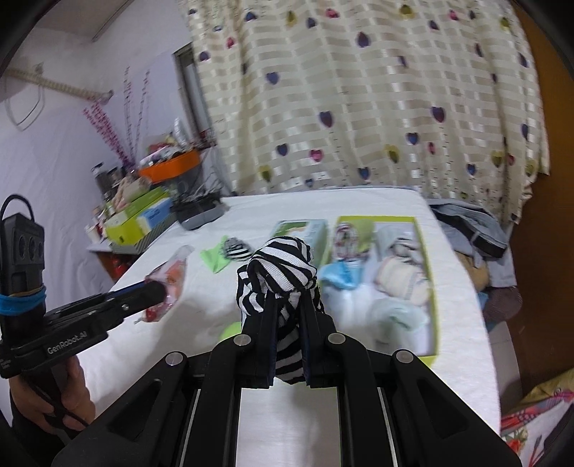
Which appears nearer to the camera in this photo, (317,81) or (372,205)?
(372,205)

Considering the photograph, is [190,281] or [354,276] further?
[190,281]

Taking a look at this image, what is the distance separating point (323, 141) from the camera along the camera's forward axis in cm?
74.1

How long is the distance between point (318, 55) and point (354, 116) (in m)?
0.246

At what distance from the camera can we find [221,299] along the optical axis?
351 mm

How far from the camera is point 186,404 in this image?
52 mm

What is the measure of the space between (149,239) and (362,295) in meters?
0.672

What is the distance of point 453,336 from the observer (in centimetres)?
19.2

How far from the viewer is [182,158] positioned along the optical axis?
2.733ft

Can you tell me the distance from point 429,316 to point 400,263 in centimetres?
8.2

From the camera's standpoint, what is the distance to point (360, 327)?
226 millimetres

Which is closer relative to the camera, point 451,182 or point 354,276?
point 354,276

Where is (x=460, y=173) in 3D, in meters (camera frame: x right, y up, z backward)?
(0.684, 0.261, -0.632)

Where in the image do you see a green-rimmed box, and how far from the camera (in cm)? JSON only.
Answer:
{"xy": [421, 333], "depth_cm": 19.6}

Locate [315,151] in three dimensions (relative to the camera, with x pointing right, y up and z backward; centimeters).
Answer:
(11.0, 32.2, -75.5)

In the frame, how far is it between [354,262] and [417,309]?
0.102 metres

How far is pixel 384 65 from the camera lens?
49.2 centimetres

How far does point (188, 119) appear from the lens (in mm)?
856
